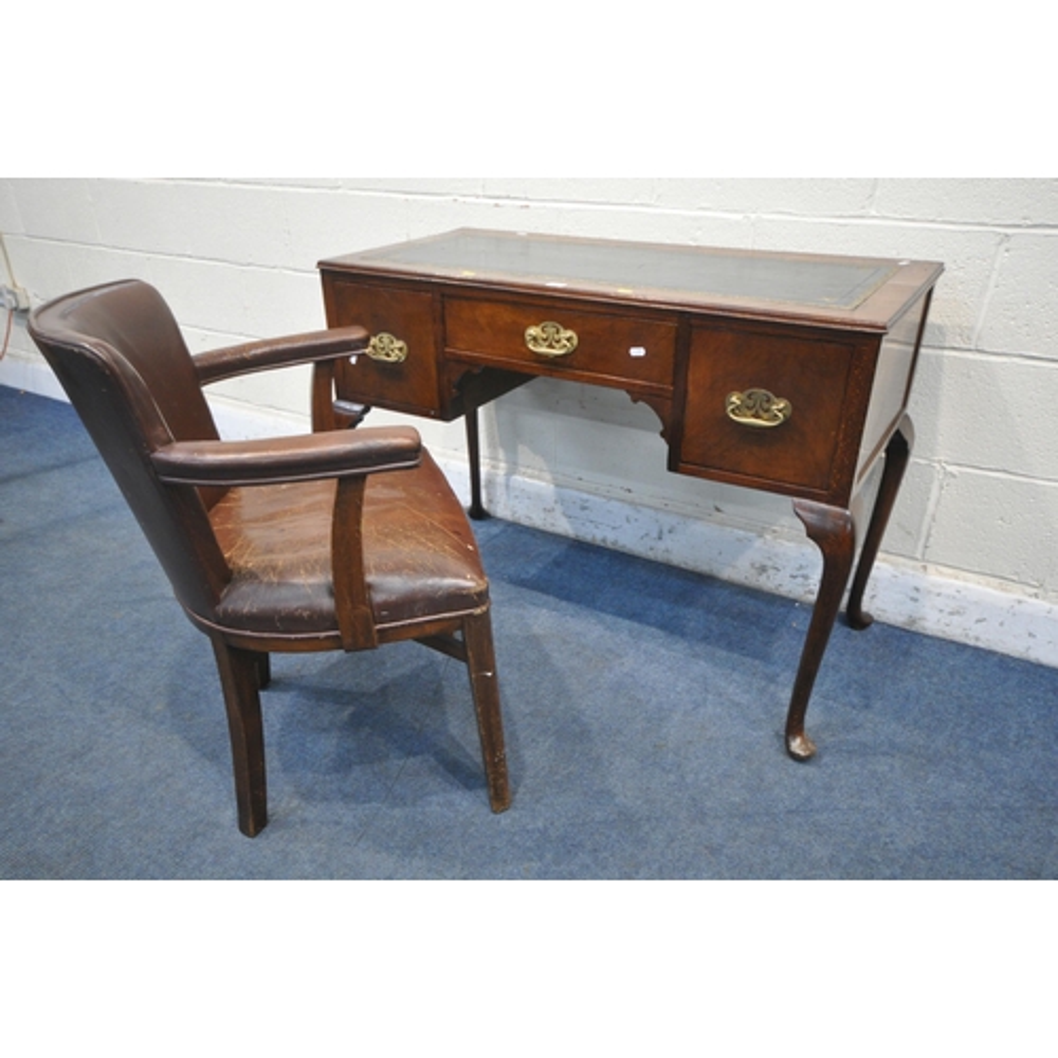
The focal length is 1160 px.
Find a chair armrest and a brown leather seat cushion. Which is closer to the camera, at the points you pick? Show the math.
Chair armrest: at (288, 458), depth ≈ 154.4 cm
Brown leather seat cushion: at (392, 551), depth ≈ 173.0 cm
Comparison: 154.4 < 173.0
Answer: chair armrest
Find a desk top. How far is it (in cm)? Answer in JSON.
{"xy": [659, 276], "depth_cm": 194.7}
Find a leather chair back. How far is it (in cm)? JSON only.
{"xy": [140, 417], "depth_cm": 154.9}
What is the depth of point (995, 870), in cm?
178.5
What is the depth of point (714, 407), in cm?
181.3
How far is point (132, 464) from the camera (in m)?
1.584
